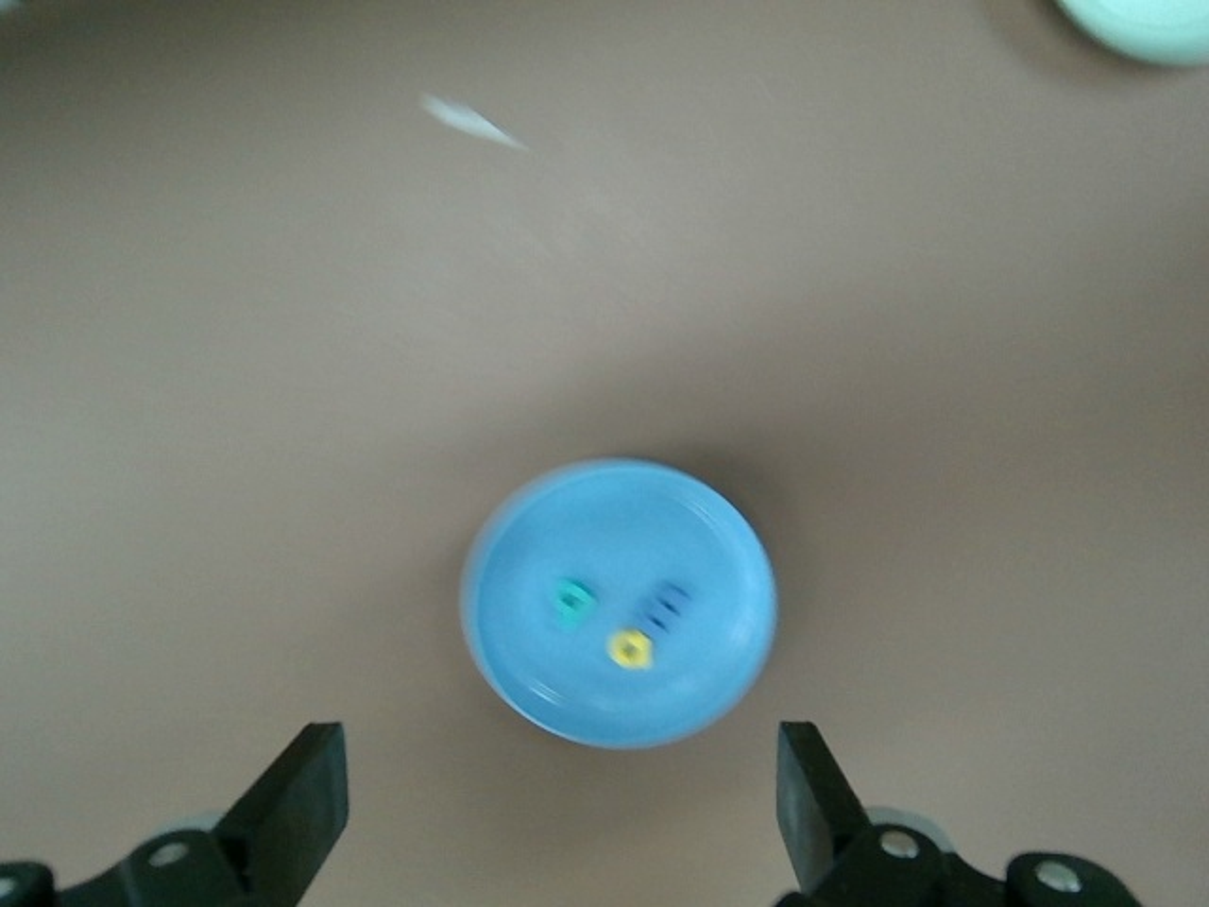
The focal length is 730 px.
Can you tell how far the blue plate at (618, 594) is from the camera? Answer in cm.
approx. 49.2 cm
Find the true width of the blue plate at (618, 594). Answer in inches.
approx. 7.9 in
